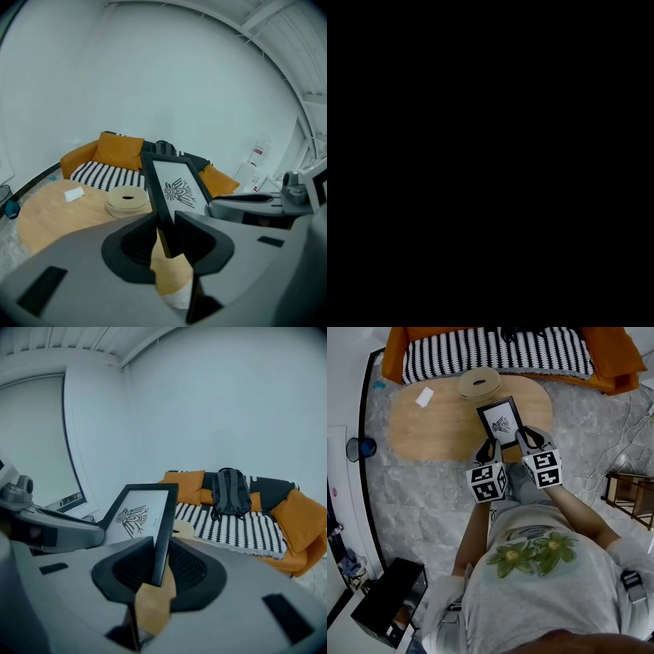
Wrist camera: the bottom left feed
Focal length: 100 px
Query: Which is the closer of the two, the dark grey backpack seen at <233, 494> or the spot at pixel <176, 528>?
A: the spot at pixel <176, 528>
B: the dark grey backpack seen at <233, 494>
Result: A
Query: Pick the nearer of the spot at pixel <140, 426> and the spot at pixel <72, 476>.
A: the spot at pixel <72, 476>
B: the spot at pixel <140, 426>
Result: A
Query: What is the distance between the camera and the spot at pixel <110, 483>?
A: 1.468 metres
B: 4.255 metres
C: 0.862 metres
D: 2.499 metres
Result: A
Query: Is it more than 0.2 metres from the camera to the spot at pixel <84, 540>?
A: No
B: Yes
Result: A
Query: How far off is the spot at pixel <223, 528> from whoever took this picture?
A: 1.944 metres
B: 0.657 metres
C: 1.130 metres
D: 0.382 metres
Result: B
